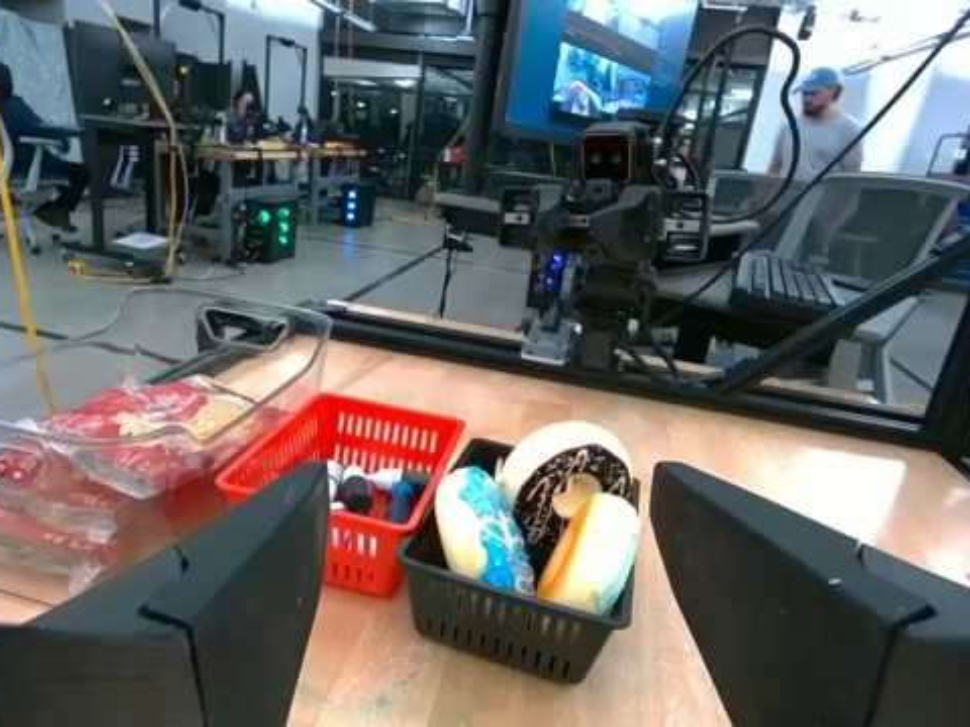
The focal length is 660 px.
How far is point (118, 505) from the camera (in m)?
0.351
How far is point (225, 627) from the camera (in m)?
0.065
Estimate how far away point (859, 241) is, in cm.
150.1
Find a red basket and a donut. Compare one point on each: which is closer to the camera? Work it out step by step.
Red basket: pixel (358, 433), depth ≈ 48.4 cm
Donut: pixel (593, 558), depth ≈ 30.9 cm
Compare the depths: 30.9 < 48.4
Closer: donut
